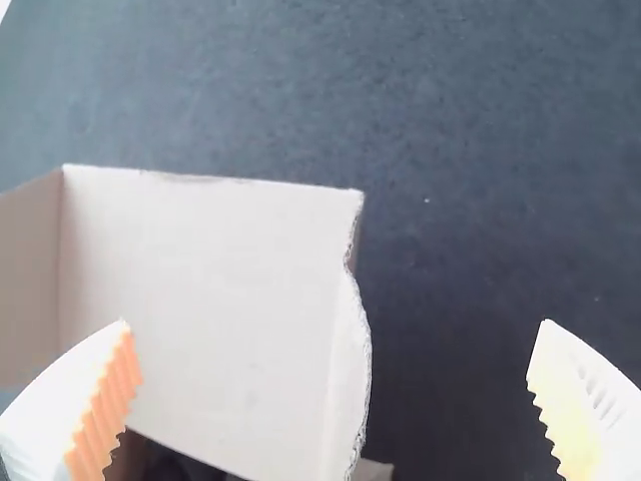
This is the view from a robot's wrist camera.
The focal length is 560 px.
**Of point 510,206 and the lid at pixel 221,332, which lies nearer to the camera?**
The lid at pixel 221,332 is closer to the camera.

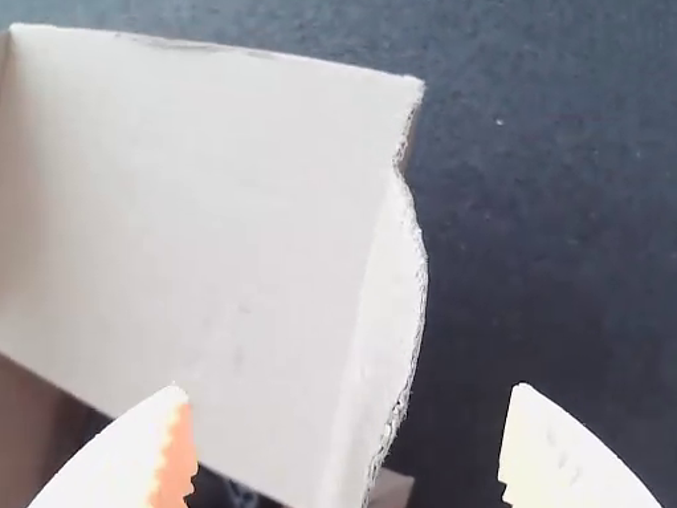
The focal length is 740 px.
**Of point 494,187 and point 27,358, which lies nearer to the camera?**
Point 27,358 is closer to the camera.

